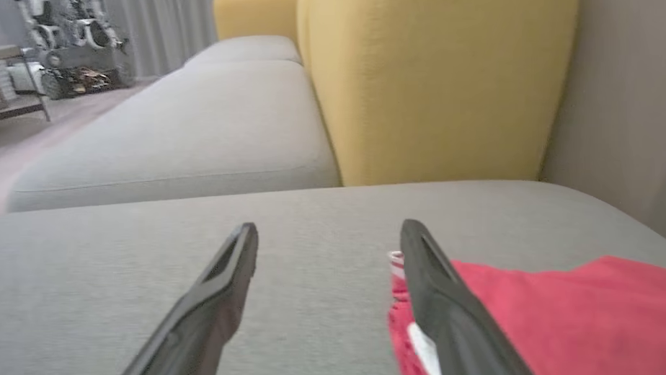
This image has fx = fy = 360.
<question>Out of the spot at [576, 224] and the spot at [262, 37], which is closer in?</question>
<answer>spot at [576, 224]</answer>
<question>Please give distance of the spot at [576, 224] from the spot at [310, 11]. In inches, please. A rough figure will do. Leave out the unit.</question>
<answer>48</answer>
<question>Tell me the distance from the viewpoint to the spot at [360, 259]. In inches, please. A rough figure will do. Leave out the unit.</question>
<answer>11</answer>
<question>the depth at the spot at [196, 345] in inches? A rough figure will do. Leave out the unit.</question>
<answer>3</answer>
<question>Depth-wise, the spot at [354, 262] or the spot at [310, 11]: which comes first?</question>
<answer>spot at [354, 262]</answer>
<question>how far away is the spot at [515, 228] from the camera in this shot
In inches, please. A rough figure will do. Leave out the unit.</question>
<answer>13</answer>
